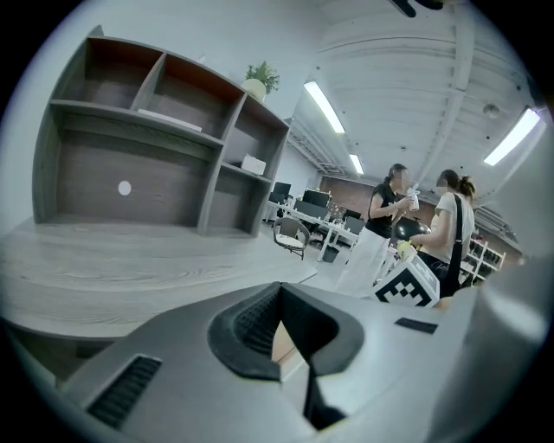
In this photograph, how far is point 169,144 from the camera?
0.335m

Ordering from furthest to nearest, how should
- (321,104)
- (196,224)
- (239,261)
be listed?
(321,104) → (196,224) → (239,261)

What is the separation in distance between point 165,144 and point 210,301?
52.2 cm

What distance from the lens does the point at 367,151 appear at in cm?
270.0

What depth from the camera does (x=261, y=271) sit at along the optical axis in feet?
1.172

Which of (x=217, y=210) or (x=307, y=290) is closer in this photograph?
(x=307, y=290)

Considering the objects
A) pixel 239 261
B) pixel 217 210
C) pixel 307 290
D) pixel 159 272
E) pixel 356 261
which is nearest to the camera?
pixel 307 290

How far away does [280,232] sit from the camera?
1.845 m

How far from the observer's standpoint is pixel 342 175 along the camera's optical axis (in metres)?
4.399

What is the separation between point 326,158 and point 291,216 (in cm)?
240.4

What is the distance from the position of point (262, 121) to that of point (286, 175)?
3695mm

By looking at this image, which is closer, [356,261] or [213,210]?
[213,210]

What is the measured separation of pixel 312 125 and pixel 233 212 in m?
3.049

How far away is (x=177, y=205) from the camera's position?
1.415ft

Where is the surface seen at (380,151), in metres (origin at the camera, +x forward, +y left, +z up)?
(2.424, -2.497, 1.639)

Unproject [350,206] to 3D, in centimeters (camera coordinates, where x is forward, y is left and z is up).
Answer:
(431.5, -266.0, 49.6)

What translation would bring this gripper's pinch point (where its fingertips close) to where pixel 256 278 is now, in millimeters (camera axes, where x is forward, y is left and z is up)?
(210, 58, -98)

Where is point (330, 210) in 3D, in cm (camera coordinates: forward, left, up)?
(241.3, -104.7, 18.3)

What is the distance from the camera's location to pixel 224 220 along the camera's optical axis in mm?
595

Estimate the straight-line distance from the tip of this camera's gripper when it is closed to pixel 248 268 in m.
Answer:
0.268

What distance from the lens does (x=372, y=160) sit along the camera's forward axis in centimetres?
297.2

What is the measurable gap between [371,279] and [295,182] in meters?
3.886

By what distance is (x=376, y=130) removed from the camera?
1829 mm

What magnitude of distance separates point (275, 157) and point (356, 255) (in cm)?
104.3

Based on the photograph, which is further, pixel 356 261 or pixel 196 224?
pixel 356 261

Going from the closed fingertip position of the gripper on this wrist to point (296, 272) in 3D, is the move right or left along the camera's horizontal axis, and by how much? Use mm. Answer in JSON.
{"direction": "right", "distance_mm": 59}

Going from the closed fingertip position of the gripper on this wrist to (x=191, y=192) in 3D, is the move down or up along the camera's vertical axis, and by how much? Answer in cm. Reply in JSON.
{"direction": "up", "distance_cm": 16.2}
